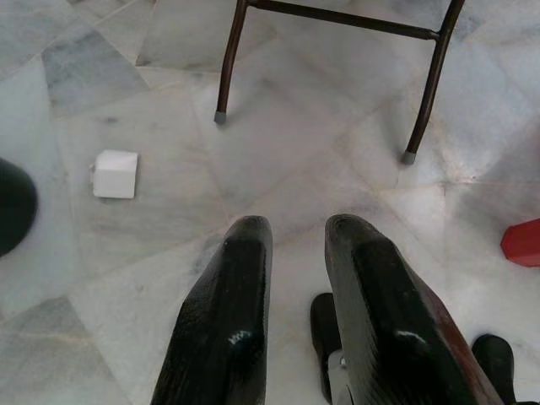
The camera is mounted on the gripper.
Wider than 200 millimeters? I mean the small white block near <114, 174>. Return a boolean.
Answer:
False
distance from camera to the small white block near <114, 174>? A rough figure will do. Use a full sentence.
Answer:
The estimated depth of the small white block near <114, 174> from the camera is 73 centimeters.
